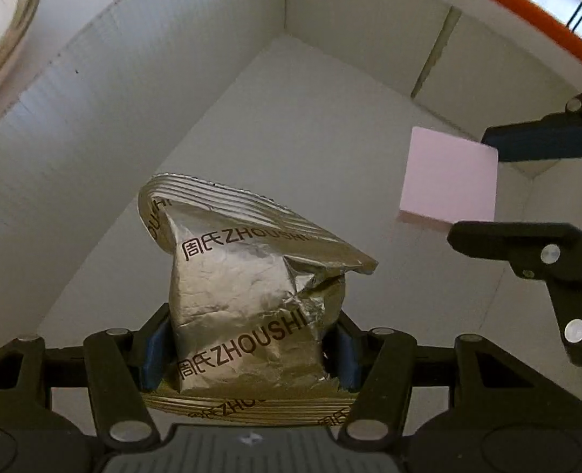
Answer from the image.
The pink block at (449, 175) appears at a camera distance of 0.157 m.
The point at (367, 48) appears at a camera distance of 0.227 m.
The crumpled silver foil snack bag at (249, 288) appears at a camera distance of 0.119 m.
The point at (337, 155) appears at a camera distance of 0.228 m.
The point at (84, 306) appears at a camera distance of 0.192 m.
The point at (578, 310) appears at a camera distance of 0.094 m.
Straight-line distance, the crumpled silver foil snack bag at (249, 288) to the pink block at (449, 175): 0.095 m.
